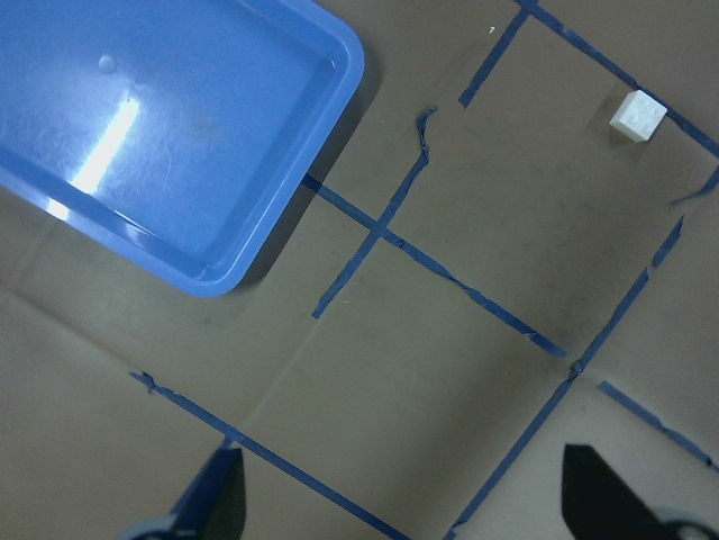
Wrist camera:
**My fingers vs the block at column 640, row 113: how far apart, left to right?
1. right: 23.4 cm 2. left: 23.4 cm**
1

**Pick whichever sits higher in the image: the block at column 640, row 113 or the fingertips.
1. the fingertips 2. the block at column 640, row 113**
2

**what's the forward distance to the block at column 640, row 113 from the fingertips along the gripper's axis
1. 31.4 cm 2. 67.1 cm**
1

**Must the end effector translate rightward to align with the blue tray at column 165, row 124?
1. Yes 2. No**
2

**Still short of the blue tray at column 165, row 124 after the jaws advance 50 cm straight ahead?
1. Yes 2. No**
2

